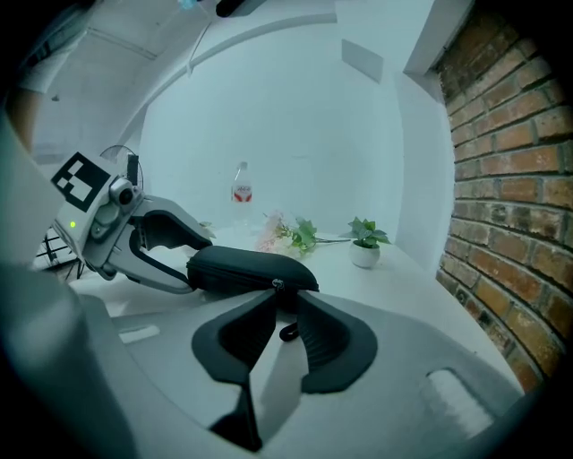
Prompt: What is the true 3D distance from the surface at (385, 298) to the slider at (277, 285)?
Response: 6.0 inches.

Prompt: Can you see whether the slider at (277, 285) or the surface at (349, 250) is farther from the camera?
Response: The surface at (349, 250).

Prompt: i need the depth for the surface at (196, 191)
Response: 30.7 inches.

Prompt: Depth check: is the surface at (385, 298) in front of the surface at (185, 282) from the camera's point of view? Yes or no?
Response: No.

Prompt: What's the range from the camera to the surface at (235, 236)?
Response: 15.6 inches.

Prompt: Please report the distance between the lens and the surface at (186, 140).
Response: 29.0 inches.

